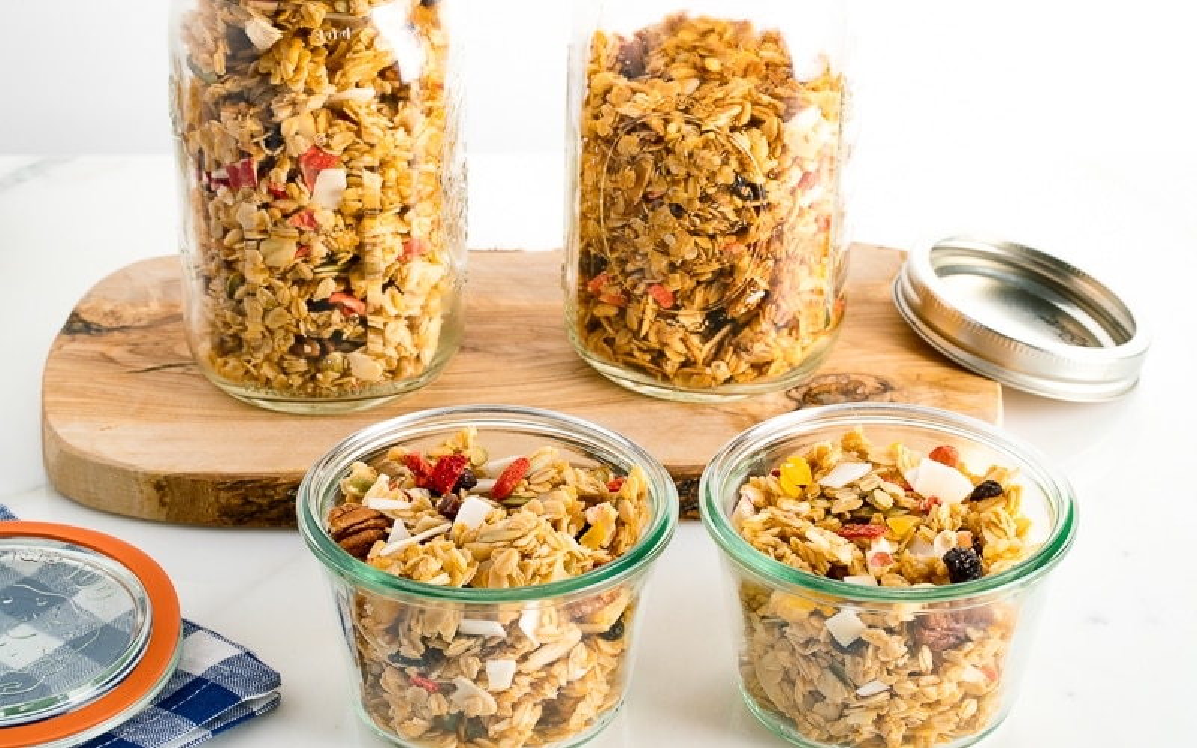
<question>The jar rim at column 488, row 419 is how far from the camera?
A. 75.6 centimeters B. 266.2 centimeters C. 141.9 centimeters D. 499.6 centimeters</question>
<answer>A</answer>
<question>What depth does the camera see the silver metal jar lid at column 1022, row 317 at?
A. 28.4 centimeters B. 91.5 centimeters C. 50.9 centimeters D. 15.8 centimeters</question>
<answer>B</answer>
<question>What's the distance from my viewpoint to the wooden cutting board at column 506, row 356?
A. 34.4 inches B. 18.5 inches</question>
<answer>A</answer>
